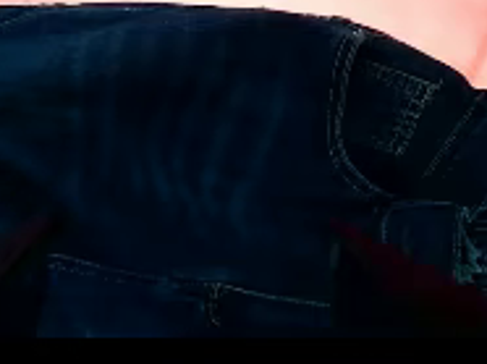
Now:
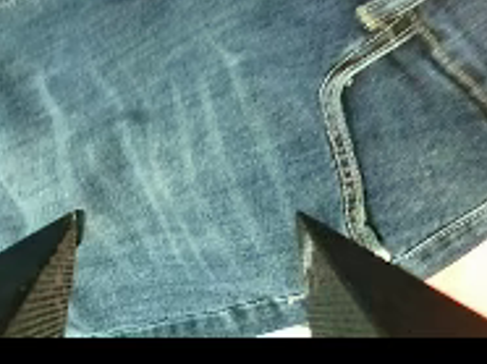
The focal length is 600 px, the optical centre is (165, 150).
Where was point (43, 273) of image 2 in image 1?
on the gripper
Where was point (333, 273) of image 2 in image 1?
on the gripper
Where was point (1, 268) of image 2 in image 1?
on the gripper
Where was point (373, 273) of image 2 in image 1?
on the gripper
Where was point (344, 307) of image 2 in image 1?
on the gripper
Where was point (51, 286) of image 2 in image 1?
on the gripper
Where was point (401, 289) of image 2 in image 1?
on the gripper
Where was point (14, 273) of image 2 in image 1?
on the gripper
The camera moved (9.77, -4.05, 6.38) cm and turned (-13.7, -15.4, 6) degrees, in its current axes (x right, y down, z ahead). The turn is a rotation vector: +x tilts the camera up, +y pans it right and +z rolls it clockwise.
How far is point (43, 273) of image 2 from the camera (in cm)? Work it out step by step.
Same point in image 1: it moves with the camera, so can't triangulate
Depth ≈ 13.4 cm
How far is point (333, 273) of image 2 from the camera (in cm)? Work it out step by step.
Same point in image 1: it moves with the camera, so can't triangulate
Depth ≈ 13.5 cm
